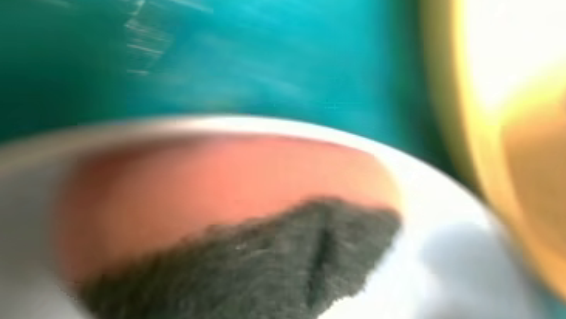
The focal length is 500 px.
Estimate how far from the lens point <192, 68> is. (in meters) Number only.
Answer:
0.091
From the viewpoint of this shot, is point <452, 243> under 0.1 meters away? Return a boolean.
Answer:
false
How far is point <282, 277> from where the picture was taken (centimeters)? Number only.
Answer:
9.6
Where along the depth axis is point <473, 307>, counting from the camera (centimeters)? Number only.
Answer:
14.1
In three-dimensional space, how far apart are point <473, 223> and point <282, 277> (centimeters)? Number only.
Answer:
5.9
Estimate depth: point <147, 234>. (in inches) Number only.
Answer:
3.6
